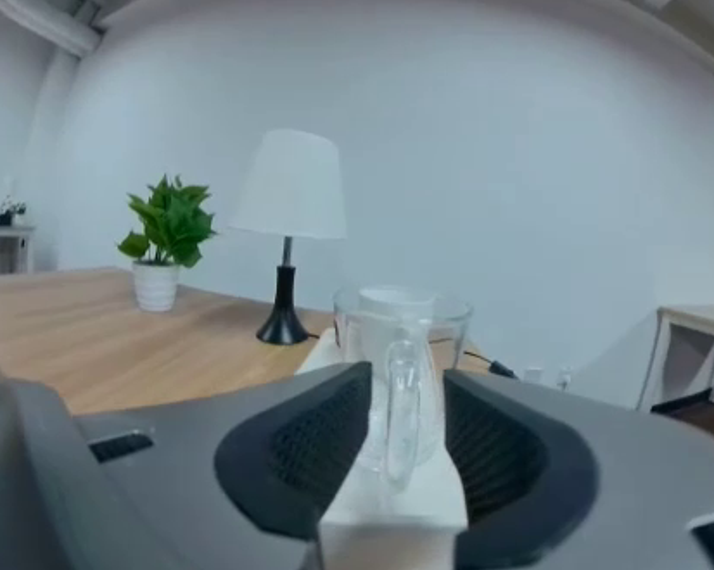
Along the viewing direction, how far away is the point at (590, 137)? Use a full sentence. Measured from the camera, the point at (590, 137) is 0.765 metres away.
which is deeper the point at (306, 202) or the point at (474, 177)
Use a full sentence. Of the two, the point at (306, 202) and the point at (474, 177), the farther is the point at (474, 177).
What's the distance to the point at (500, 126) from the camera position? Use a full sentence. In this image, the depth of the point at (500, 126) is roughly 0.873 metres.
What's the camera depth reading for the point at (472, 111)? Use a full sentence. The depth at the point at (472, 111) is 0.889 metres.
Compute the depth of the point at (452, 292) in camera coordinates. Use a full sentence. The photo places the point at (452, 292) at a depth of 1.058 metres.
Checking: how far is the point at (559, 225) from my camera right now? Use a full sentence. The point at (559, 225) appears at a camera distance of 0.891 metres.
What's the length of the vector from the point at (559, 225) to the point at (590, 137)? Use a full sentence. Taking depth into account, the point at (559, 225) and the point at (590, 137) are 0.470 metres apart.
